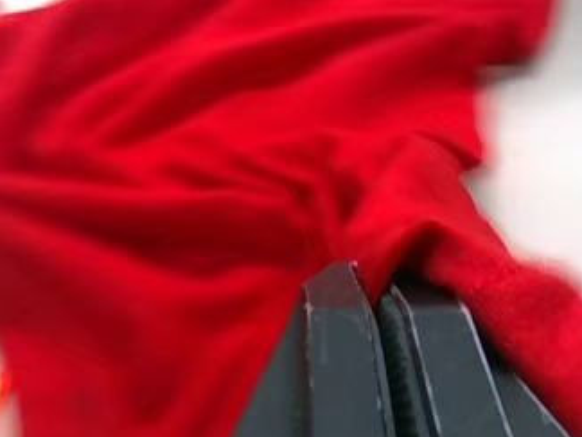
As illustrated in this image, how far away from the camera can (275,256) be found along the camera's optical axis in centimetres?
18.6

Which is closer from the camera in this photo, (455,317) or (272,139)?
(455,317)

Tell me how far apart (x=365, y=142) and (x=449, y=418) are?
0.495ft

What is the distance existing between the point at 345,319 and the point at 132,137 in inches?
6.44

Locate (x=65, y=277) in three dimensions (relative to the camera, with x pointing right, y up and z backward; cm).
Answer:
(-5.8, -1.5, -18.0)

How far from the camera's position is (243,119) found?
0.223 meters

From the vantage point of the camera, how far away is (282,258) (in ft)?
0.608

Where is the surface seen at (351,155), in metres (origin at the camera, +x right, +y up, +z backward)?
(0.017, 0.018, -0.199)

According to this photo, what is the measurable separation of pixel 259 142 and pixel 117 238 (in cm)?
5.0

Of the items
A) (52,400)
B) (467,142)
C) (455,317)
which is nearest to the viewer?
(455,317)

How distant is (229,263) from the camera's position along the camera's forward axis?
18.8 cm

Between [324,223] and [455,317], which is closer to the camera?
[455,317]

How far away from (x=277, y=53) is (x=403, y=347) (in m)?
0.181

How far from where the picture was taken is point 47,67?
0.232 m

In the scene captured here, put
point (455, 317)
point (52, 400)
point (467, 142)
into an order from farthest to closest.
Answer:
point (467, 142), point (52, 400), point (455, 317)

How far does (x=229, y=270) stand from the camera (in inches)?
7.34

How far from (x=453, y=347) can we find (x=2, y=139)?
186mm

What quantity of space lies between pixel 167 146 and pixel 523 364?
0.159 metres

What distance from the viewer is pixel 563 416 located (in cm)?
7.8

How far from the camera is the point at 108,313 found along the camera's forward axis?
0.174 metres

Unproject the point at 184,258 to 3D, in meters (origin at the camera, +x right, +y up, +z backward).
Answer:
(-0.029, -0.011, -0.190)

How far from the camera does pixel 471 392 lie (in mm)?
64
